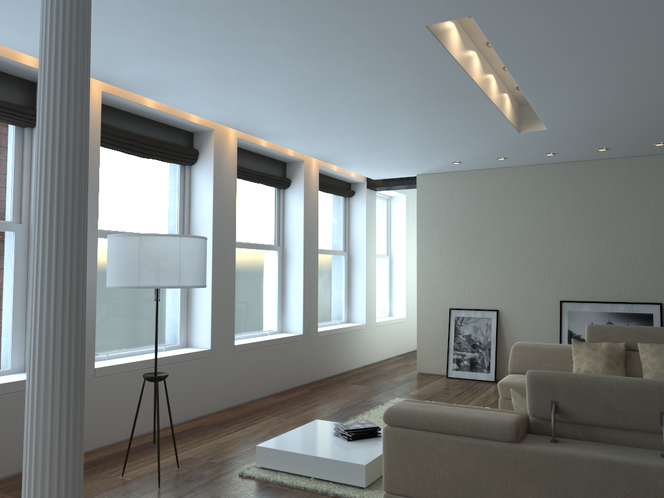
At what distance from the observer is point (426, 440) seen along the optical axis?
3.17 m

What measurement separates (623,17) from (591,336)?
369cm

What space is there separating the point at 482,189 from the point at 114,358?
214 inches

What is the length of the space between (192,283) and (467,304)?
521 cm

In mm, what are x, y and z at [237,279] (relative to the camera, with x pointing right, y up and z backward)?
(-1144, -366, -6971)

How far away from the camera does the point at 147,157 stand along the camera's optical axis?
566cm

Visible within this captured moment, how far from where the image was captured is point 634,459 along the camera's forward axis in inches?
107

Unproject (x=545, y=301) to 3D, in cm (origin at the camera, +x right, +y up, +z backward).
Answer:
(289, -71, -778)

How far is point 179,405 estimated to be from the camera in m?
5.60

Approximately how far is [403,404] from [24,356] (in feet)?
10.2

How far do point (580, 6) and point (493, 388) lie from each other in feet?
17.4

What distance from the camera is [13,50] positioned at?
13.7 feet

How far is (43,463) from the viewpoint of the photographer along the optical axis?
1785mm

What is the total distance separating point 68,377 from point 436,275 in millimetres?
7116

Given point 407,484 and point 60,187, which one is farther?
point 407,484

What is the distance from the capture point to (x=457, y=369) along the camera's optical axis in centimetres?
815

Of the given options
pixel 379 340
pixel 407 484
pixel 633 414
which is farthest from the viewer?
pixel 379 340

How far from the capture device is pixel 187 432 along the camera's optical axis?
5.29 meters

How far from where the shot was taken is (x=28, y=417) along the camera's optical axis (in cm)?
181

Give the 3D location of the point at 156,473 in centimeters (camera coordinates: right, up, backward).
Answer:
(-128, -164, -421)

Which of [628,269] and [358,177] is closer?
[628,269]

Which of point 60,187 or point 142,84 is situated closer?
point 60,187

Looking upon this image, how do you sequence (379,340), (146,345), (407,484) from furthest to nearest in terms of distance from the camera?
(379,340)
(146,345)
(407,484)
